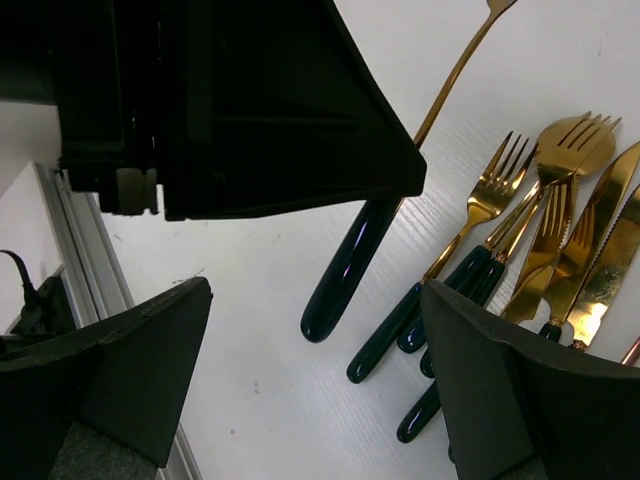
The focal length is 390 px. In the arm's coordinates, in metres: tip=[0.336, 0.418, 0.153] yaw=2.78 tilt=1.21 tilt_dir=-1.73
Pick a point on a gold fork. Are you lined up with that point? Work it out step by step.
Gold fork: pixel (494, 190)
Where the gripper would land, going straight down: (317, 288)
Error right in the picture: about 0.060 m
Error up in the picture: about 0.076 m
Picture right, in the arm's axes = (cos(yaw), sin(yaw)) = (cos(2.78), sin(2.78)) = (-0.935, 0.354)
Picture up, in the arm's axes = (-sin(yaw), cos(yaw)) = (-0.354, -0.935)
Move = error right * picture right + error up * picture up = 0.060 * (-0.935, 0.354) + 0.076 * (-0.354, -0.935) = (-0.083, -0.050) m
New position = tip + move = (0.336, 0.418) + (-0.083, -0.050) = (0.253, 0.368) m
Distance to move = sqrt((-0.083)^2 + (-0.050)^2) = 0.097 m
Lined up (within 0.02 m)? 0.097 >= 0.02, so no
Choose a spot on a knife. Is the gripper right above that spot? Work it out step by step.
Knife: pixel (578, 254)
Where the gripper would land, going straight down: (317, 288)
Error right in the picture: about 0.100 m
Error up in the picture: about 0.030 m
Picture right, in the arm's axes = (cos(yaw), sin(yaw)) = (cos(2.78), sin(2.78)) = (-0.935, 0.354)
Picture up, in the arm's axes = (-sin(yaw), cos(yaw)) = (-0.354, -0.935)
Move = error right * picture right + error up * picture up = 0.100 * (-0.935, 0.354) + 0.030 * (-0.354, -0.935) = (-0.104, 0.007) m
New position = tip + move = (0.336, 0.418) + (-0.104, 0.007) = (0.232, 0.425) m
Distance to move = sqrt((-0.104)^2 + 0.007^2) = 0.104 m
Lined up (within 0.02 m)? 0.104 >= 0.02, so no
